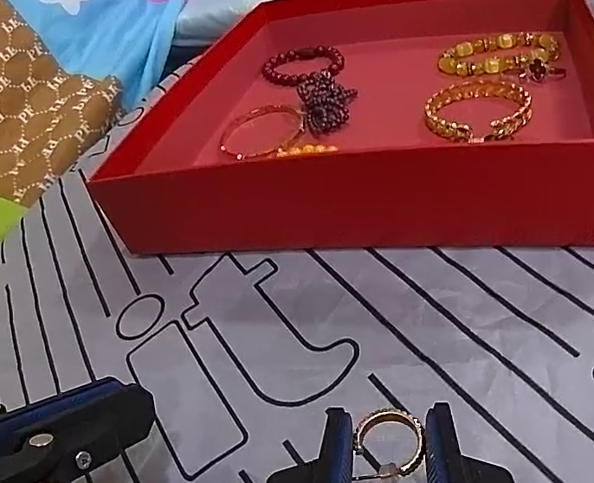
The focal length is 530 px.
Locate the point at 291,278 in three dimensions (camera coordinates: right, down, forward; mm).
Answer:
(-2, 16, 228)

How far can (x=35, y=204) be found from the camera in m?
0.369

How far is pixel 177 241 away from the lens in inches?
10.12

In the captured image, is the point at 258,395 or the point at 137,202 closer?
the point at 258,395

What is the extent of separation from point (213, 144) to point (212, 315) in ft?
0.474

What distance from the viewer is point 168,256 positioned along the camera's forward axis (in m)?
0.268

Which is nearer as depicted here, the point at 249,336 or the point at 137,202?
the point at 249,336

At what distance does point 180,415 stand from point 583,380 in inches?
5.73

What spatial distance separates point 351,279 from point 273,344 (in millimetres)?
41

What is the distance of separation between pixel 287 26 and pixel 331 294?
27.5cm

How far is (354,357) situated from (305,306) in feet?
0.112

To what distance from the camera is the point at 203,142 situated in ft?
1.111

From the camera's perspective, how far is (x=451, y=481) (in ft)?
0.271

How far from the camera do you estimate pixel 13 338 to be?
0.261m

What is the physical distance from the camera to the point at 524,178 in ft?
0.577

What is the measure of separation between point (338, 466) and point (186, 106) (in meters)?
0.272

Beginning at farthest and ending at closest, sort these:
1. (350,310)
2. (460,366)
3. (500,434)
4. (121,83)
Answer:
(121,83) > (350,310) > (460,366) > (500,434)

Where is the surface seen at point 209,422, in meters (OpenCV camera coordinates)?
(-0.033, 0.065, 0.187)

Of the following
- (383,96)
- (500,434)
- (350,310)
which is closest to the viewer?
(500,434)

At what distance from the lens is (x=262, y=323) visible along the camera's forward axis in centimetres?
21.5

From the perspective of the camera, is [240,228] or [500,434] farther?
[240,228]

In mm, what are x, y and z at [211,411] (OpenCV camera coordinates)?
(-33, 62, 191)

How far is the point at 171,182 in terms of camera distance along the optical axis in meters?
0.227
